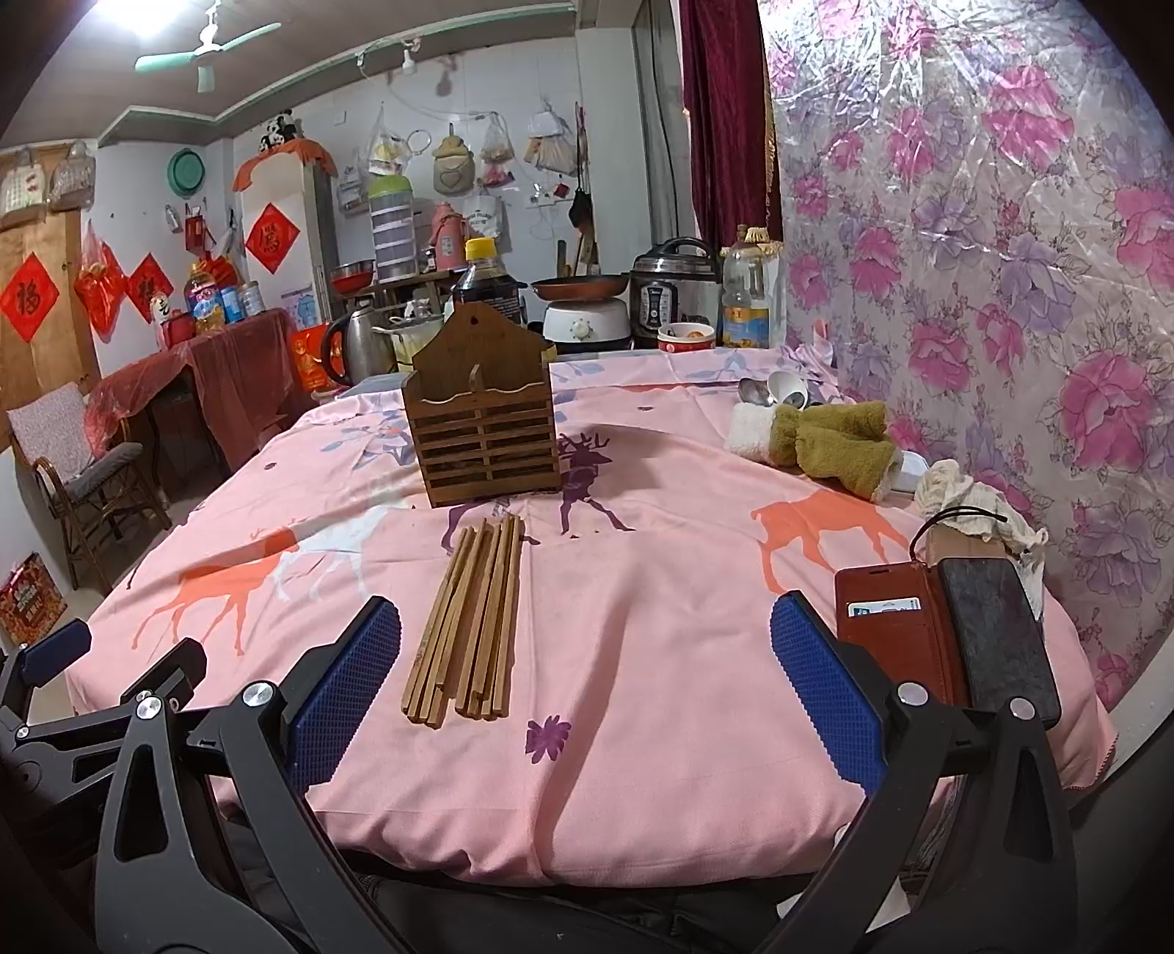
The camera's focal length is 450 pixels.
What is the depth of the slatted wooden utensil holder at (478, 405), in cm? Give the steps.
Actual span ≈ 14.3 cm
Opposite edges: (407, 411), (551, 391)
Apparent span = √((551 - 407)² + (411 - 391)²) = 145 px
Depth = focal length × actual span / apparent span = 450 × 14.3 / 145 = 44.4 cm
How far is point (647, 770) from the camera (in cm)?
19.7
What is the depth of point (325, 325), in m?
1.965
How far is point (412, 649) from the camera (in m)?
0.286
